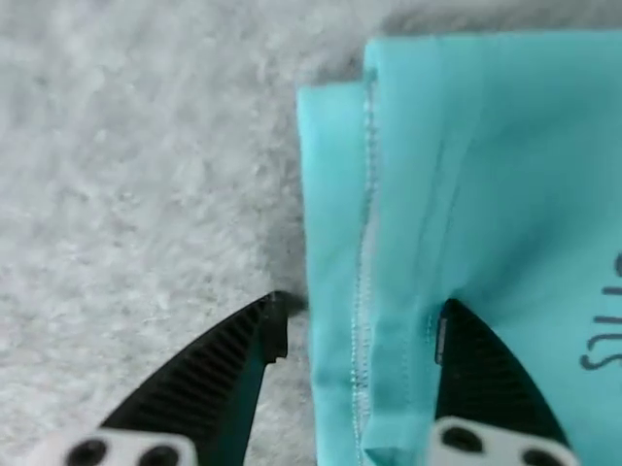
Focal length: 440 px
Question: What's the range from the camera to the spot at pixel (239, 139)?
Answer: 11.4 centimetres

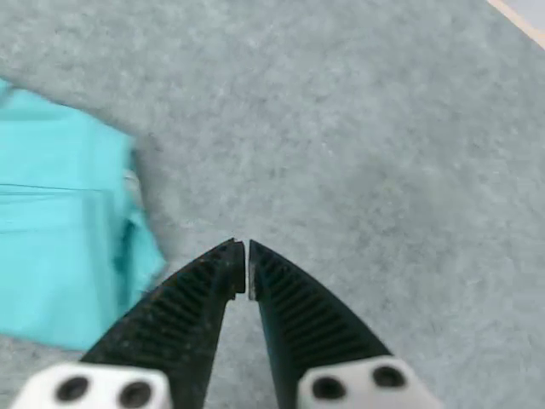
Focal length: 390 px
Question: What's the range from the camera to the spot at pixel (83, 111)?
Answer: 23.1 centimetres

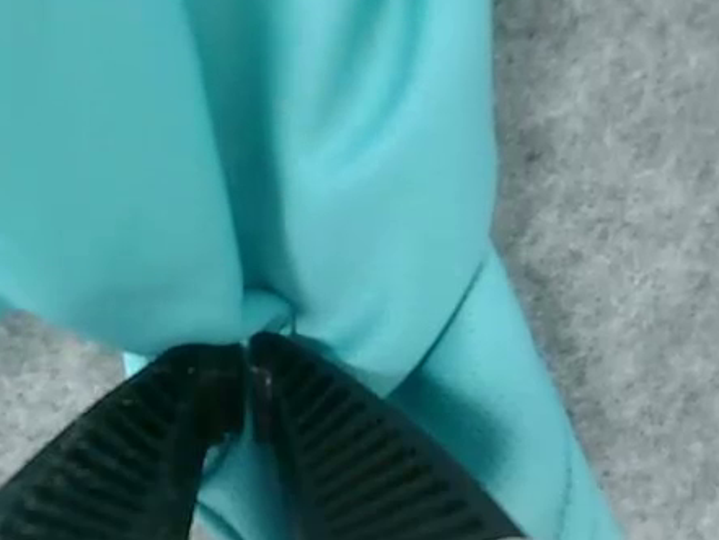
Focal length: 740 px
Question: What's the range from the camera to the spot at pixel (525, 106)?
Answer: 11.0 centimetres

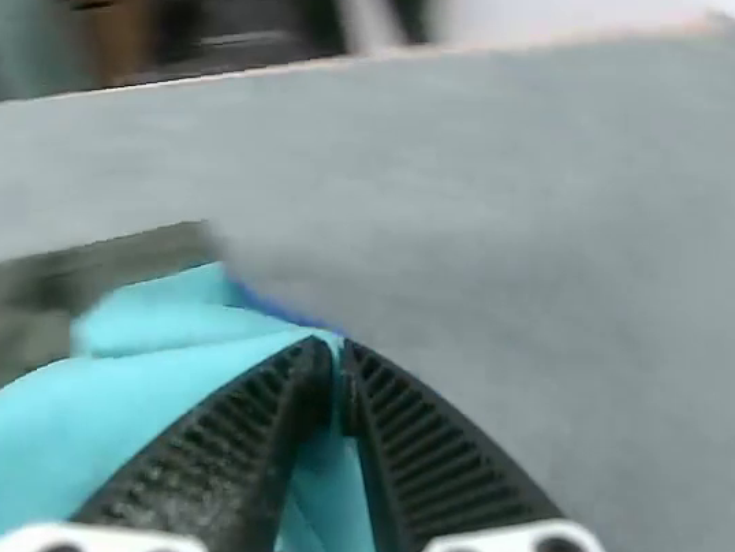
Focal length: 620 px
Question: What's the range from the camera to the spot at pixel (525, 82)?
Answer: 45.3 centimetres

